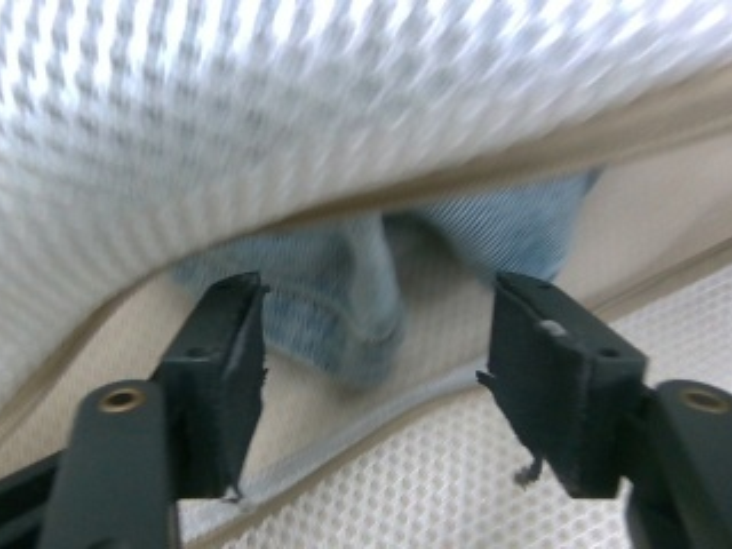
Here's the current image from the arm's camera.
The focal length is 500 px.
- If you measured from the camera, would the surface at [243, 428] or the surface at [234, 257] be closer?
- the surface at [243, 428]
- If you measured from the camera, would the surface at [387, 312] or the surface at [698, 309] be closer?
- the surface at [387, 312]
- If you measured from the camera, would the surface at [207, 296] or the surface at [486, 266] be closer?
- the surface at [207, 296]
- The surface at [346, 319] — depth? No need to be exact.
- approximately 6 inches
- Give the 3D distance separating the surface at [346, 319] and the surface at [207, 296]. No need to be exact.
- approximately 2 inches
